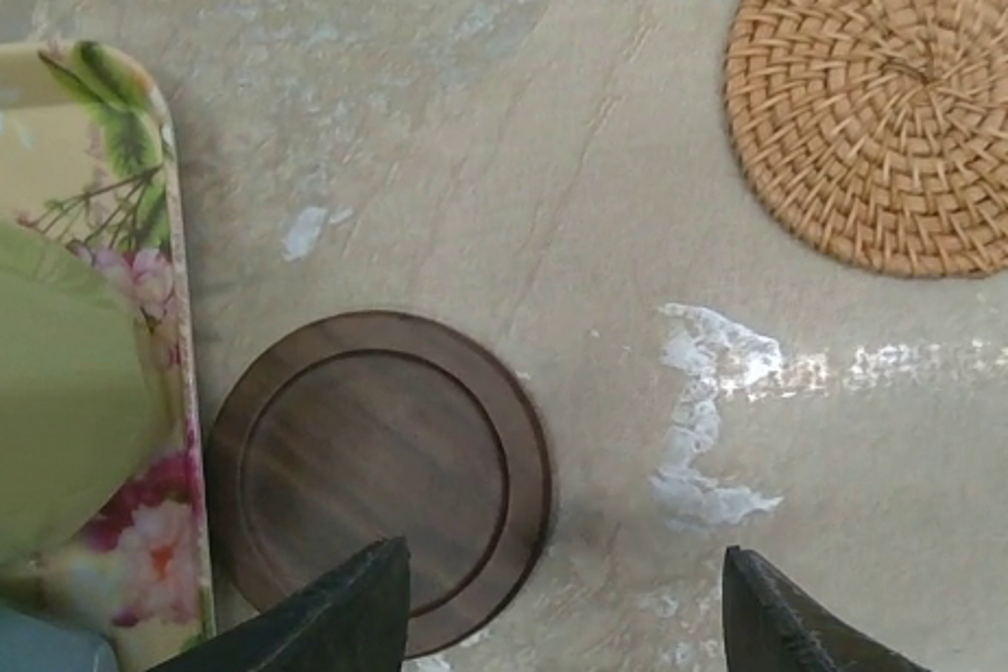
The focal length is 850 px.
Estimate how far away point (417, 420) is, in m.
0.217
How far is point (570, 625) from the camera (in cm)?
22.1
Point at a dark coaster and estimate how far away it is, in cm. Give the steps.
Location: (376, 426)
Opposite edges: (216, 424), (547, 528)
Size in the image = √((547 − 216)² + (528 − 424)²) = 347 px
True size ≈ 9.0 cm
Depth = focal length × true size ÷ size in the image = 850 × 9.0 ÷ 347 = 22.0 cm
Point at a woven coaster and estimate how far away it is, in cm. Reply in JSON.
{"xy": [926, 70], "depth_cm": 21.0}
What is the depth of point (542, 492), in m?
0.215
